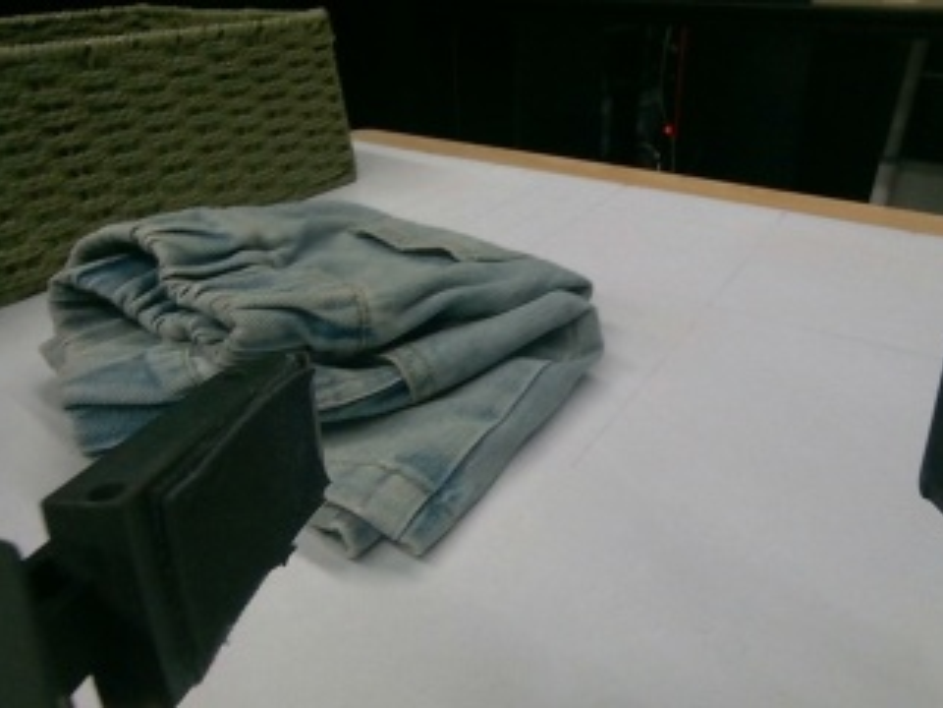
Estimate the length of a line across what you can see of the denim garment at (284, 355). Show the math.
Physical size ≈ 19.4 cm
Edge pixels: (51, 281), (528, 433)
Apparent size = sqrt((528 - 51)^2 + (433 - 281)^2) = 501 px
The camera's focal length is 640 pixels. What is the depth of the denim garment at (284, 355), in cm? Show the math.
Depth = focal length * physical size / apparent size = 640 * 19.4 / 501 = 24.8 cm
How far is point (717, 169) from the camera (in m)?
1.800
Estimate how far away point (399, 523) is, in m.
0.187
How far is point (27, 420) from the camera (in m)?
0.256
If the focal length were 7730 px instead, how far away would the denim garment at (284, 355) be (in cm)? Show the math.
Depth = focal length * physical size / apparent size = 7730 * 19.4 / 501 = 299.3 cm
